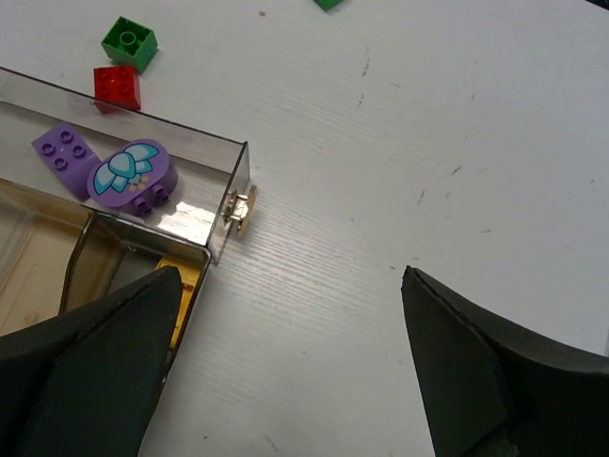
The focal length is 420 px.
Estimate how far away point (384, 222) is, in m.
0.35
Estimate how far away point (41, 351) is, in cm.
7.5
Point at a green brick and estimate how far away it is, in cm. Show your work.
Pixel: (129, 43)
Opposite edges: (120, 63), (139, 25)
Apparent span = sqrt((139 - 120)^2 + (63 - 25)^2) = 42 px
Real span: about 3.7 cm
Distance = focal length * real span / apparent span = 420 * 3.7 / 42 = 37.0 cm
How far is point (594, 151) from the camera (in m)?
0.40
